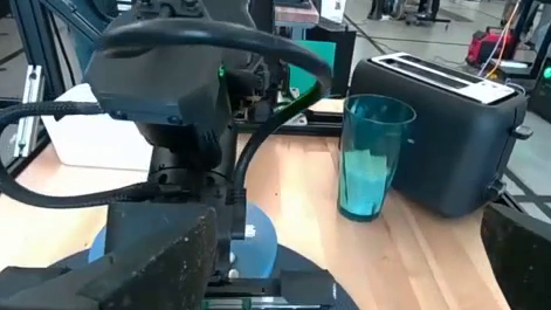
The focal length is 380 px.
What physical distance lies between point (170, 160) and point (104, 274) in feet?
0.574

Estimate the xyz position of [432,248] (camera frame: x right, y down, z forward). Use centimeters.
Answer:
(20.4, 12.2, 47.5)

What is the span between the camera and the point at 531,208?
201.3cm

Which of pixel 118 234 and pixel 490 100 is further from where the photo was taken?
pixel 490 100

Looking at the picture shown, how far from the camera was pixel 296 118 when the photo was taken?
734mm

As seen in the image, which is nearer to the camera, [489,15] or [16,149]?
[16,149]

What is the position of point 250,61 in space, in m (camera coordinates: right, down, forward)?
(-0.016, -0.064, 0.264)

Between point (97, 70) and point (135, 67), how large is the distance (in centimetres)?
1.6

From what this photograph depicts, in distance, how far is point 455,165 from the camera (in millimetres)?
482

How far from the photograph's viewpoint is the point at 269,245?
1.271 ft

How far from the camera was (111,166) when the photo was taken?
1.984 feet

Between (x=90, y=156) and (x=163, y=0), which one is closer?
(x=163, y=0)

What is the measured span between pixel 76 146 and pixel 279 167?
11.90 inches

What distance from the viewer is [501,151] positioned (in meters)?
0.476

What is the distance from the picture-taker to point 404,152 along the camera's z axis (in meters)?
0.538

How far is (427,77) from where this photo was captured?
514mm

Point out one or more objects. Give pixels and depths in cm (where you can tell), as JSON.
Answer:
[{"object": "black toaster", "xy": [448, 131], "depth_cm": 47.6}, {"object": "teal glass", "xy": [371, 157]}]

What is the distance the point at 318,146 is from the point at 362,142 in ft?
0.802
